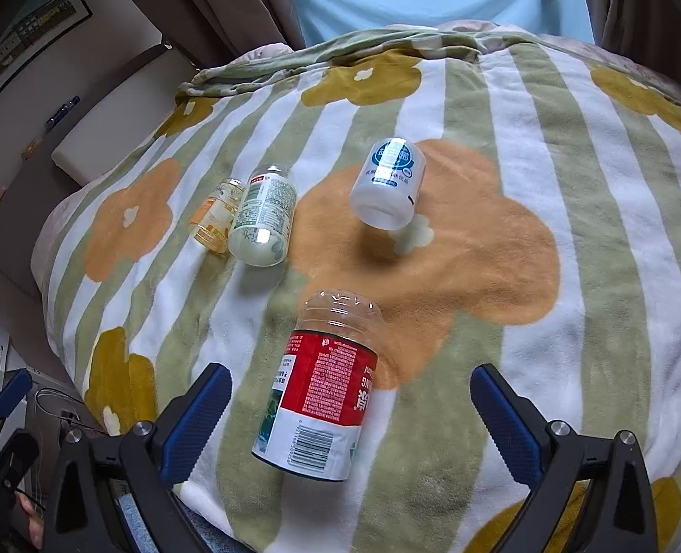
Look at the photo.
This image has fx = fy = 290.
Q: Compute the depth of point x=487, y=189 in camera coordinates. Use cm. Digits only.
A: 25.4
Q: How far back from point x=288, y=491 is point x=236, y=263 along the optical axis in cm? Digits only.
A: 14.4
Q: What's the 3D distance point x=533, y=75 to point x=236, y=263 in cm? Digits only.
A: 54.7
Q: Could you estimate how far point x=322, y=446 is from the camera in cm? Digits only.
A: 14.4
Q: Depth-wise, which is further back, point x=140, y=418 or point x=331, y=112?
A: point x=331, y=112
Q: How far away from the viewer does point x=533, y=75 sit in cm? Digits only.
A: 30.1
